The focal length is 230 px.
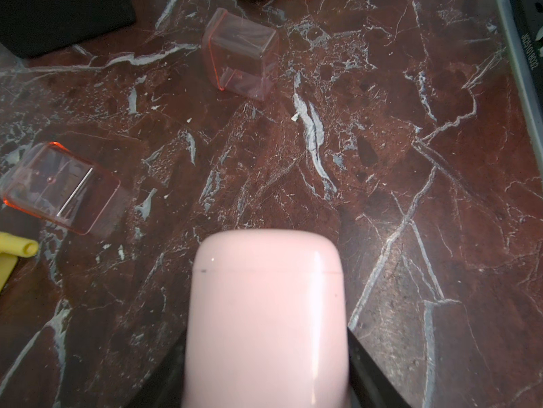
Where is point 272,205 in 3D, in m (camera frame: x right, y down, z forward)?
(0.001, 0.001, 0.182)

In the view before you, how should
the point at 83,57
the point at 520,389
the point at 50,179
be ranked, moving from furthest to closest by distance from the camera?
1. the point at 83,57
2. the point at 50,179
3. the point at 520,389

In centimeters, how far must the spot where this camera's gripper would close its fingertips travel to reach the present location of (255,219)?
9.2

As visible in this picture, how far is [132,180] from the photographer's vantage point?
0.195 meters

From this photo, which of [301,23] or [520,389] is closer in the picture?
[520,389]

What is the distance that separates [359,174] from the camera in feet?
0.622

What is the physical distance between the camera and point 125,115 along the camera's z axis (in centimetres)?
22.2

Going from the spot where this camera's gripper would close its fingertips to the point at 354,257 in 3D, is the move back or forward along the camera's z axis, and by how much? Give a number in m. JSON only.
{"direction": "forward", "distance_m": 0.070}

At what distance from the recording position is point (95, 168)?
6.77 inches

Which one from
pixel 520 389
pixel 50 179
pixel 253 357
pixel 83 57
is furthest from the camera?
pixel 83 57

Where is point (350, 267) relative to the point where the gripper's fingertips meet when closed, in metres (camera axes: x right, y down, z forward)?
(0.058, -0.008, 0.068)

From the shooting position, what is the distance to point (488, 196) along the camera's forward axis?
179 mm

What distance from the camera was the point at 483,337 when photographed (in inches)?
5.74

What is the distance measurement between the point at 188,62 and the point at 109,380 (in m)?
0.271

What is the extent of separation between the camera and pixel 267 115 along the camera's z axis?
21.6 cm

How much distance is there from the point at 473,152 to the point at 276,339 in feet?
0.734

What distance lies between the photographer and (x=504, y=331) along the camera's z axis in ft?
0.481

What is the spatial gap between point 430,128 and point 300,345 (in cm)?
21.6

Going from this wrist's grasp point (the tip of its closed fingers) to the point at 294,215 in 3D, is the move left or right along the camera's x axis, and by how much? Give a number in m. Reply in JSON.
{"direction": "right", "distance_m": 0.020}

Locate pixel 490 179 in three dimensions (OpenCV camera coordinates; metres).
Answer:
(0.173, -0.018, 0.184)

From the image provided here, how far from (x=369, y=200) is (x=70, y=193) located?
22.6 cm

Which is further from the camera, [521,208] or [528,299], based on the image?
[521,208]

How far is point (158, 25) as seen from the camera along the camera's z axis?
27.1 centimetres

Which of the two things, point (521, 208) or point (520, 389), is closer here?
point (520, 389)

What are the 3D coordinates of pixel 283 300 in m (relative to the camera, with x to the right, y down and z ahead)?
(0.003, 0.026, 0.067)

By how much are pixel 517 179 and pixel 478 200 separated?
1.51 inches

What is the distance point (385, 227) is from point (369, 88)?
13.1 centimetres
